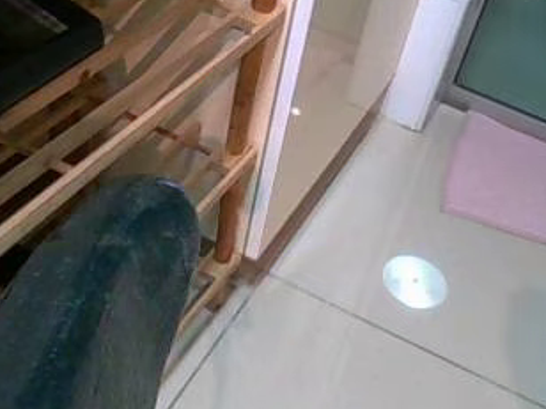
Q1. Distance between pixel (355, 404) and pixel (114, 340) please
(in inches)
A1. 34.9

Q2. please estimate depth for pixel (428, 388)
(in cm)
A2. 94.4

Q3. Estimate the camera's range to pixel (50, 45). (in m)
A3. 0.524

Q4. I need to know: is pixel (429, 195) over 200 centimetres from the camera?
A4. no

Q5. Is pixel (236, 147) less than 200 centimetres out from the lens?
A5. yes

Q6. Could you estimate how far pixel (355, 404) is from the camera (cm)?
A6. 91.7

